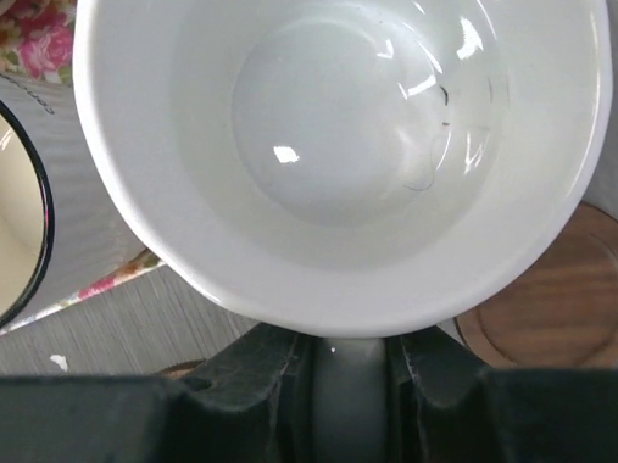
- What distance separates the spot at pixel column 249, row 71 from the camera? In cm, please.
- ~12.4cm
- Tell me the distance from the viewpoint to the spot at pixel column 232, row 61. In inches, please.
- ~4.7in
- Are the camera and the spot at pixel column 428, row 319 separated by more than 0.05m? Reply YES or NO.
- YES
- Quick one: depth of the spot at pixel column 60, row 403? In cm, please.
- ~3.5cm
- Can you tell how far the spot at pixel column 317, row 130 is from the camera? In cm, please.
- ~12.5cm
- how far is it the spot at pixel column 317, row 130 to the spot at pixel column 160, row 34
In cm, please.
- ~4.1cm
